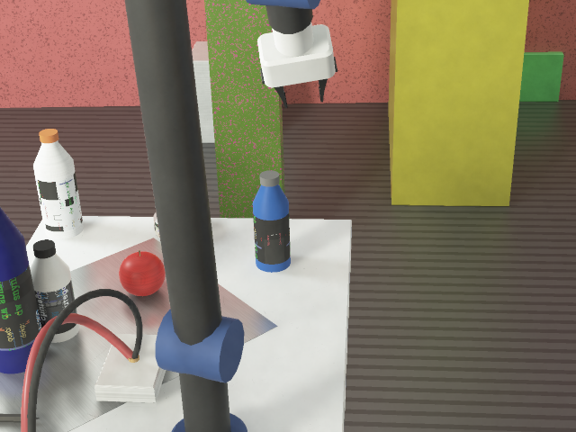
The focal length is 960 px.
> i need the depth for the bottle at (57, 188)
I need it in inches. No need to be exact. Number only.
62
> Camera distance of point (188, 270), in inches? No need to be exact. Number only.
39
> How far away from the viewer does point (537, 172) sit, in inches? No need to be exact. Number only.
132
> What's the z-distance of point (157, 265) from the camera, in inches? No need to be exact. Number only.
57
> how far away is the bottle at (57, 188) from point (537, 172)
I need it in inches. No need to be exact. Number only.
85
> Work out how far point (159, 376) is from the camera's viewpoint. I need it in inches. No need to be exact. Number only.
50
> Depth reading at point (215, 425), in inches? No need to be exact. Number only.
44
